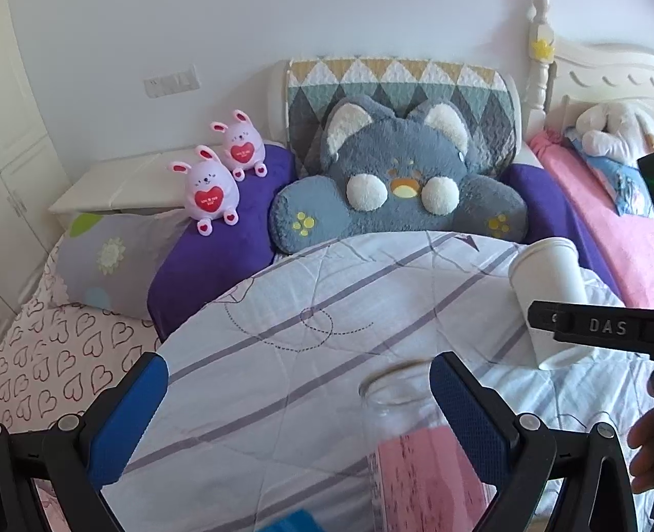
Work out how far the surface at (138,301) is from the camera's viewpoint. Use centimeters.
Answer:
77.4
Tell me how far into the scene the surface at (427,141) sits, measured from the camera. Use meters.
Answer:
0.700
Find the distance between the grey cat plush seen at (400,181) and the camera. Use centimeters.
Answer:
72.2
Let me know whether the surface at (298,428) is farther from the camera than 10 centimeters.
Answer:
yes
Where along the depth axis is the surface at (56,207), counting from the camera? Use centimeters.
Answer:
102.7
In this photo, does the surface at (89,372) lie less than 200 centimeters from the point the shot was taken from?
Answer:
yes
